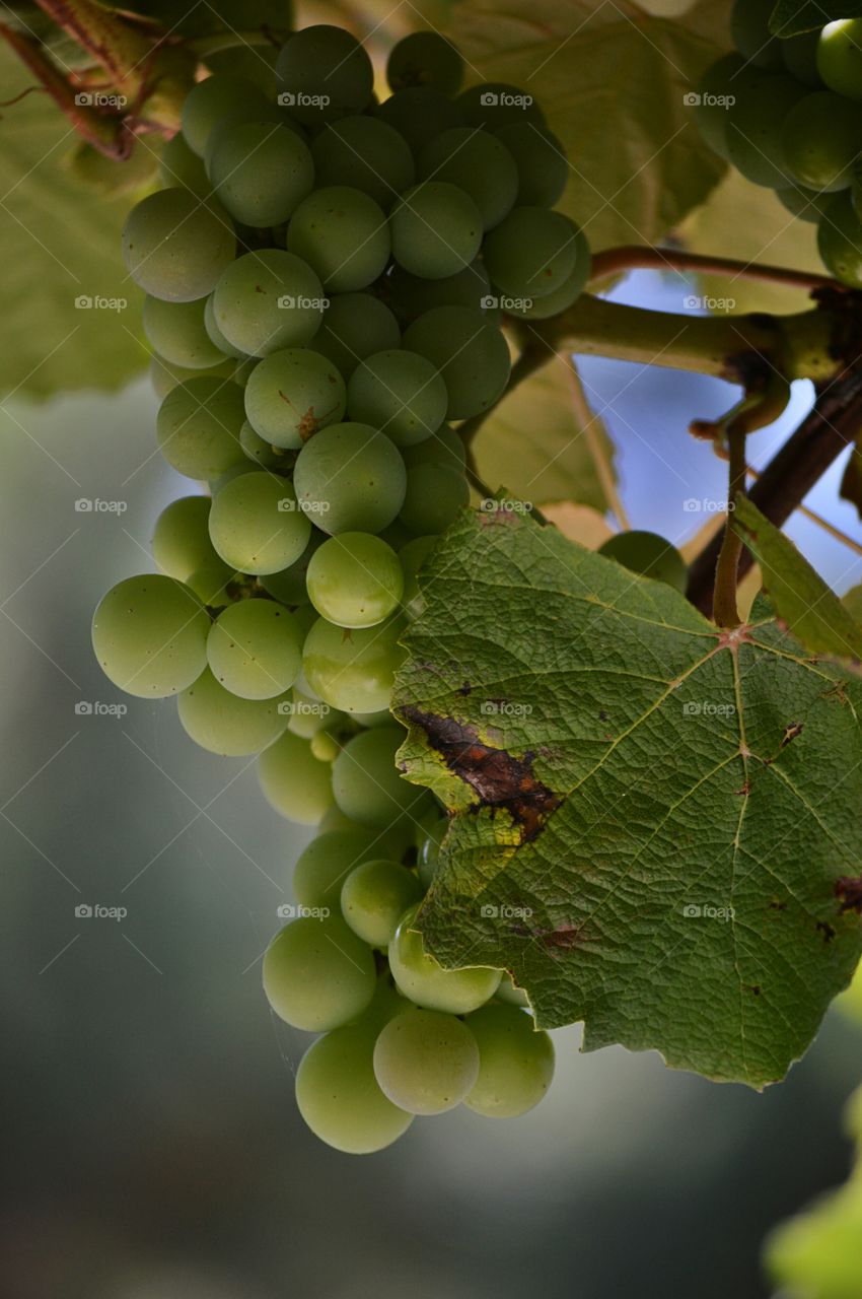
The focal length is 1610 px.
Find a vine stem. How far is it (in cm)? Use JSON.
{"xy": [696, 265], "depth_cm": 28.8}
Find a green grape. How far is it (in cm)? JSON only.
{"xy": [347, 1094], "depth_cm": 22.7}
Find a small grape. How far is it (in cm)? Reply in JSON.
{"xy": [151, 635], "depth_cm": 22.5}
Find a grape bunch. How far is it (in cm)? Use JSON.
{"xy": [335, 509], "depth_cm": 21.6}
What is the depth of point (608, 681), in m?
0.222
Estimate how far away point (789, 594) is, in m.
0.212
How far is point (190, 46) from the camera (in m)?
0.274
